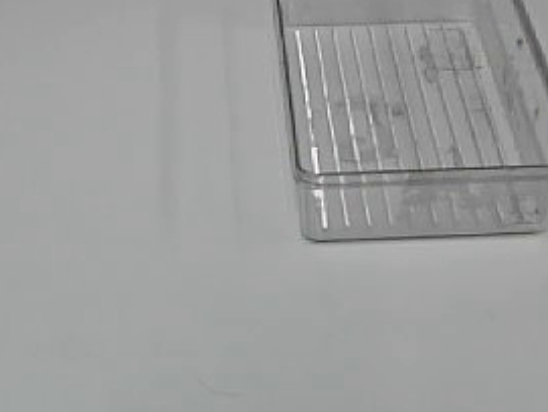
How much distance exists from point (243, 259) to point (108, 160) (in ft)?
0.319

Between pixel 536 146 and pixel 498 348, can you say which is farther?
pixel 536 146

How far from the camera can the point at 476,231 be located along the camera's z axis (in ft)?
1.591

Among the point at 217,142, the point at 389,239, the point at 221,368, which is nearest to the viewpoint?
the point at 221,368

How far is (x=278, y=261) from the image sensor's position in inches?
18.58

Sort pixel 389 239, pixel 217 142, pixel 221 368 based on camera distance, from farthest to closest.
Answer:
pixel 217 142 → pixel 389 239 → pixel 221 368

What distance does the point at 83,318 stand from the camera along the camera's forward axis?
0.445m

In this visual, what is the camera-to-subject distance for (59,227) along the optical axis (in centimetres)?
48.4

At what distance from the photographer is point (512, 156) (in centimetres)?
52.5

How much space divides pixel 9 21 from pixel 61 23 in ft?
0.100

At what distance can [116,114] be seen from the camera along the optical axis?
542 millimetres

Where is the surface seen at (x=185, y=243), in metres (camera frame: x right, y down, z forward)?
(-0.043, 0.018, 0.479)

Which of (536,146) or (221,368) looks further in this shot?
(536,146)

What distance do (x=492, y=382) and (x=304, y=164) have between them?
14.6 cm

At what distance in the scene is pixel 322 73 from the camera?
0.571m

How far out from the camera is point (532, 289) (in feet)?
1.521

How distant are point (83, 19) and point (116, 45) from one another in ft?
0.106

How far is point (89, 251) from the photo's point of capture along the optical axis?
473 millimetres

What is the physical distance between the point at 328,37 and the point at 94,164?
0.168 m

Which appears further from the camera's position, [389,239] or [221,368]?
[389,239]

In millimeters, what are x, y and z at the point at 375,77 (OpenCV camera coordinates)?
(57, -73, 569)

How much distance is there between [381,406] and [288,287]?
0.075m

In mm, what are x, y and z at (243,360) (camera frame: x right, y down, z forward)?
(-13, 67, 432)
